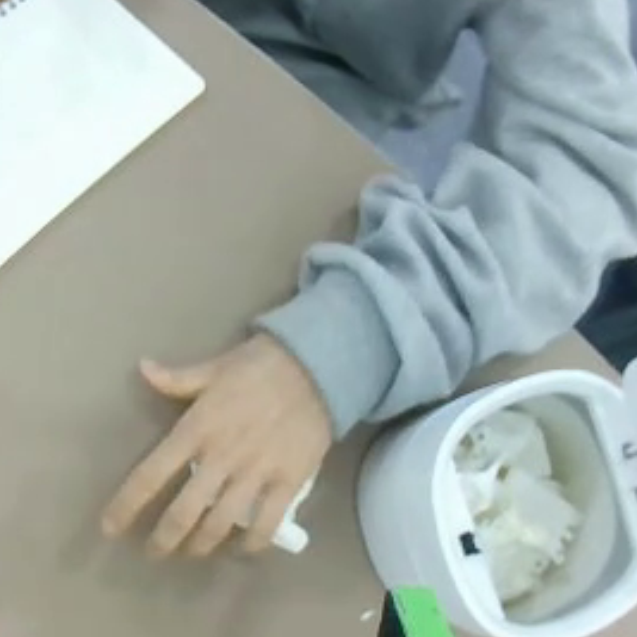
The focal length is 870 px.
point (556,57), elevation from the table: 9.8 centimeters
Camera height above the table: 52.1 centimeters
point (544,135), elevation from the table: 7.9 centimeters
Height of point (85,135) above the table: 0.0 centimeters
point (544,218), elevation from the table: 7.9 centimeters
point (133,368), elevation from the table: 0.0 centimeters
